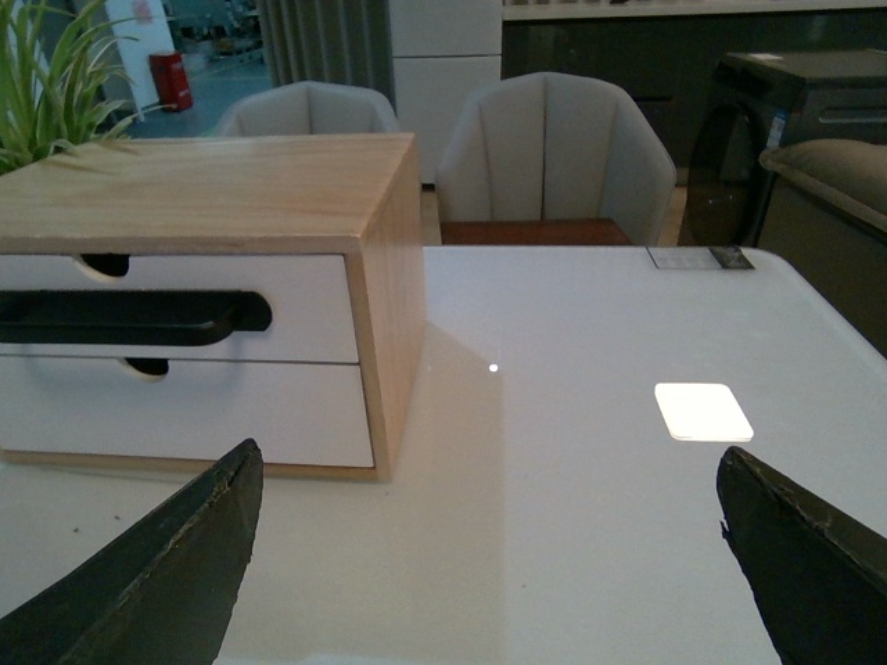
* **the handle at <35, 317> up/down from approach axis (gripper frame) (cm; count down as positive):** 9.5
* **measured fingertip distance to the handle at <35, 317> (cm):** 37.3
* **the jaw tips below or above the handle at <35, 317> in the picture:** below
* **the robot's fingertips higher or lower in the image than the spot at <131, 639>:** higher
